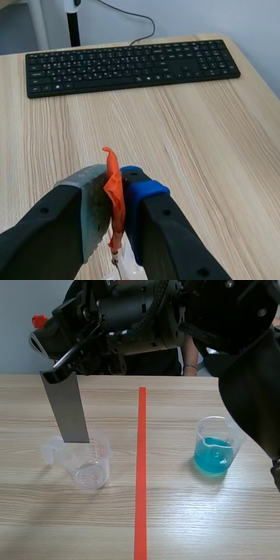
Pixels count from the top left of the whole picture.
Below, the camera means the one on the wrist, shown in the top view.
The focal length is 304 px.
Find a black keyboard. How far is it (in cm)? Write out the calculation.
Position in the image: (132, 62)
Opposite edges: (25, 76), (231, 55)
Apparent span = √((231 - 25)² + (76 - 55)²) = 207 px
Physical span ≈ 42.4 cm
Depth = focal length × physical span / apparent span = 304 × 42.4 / 207 = 62.3 cm
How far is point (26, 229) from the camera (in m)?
0.078
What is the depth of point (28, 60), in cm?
59.4
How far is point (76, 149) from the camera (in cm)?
48.8
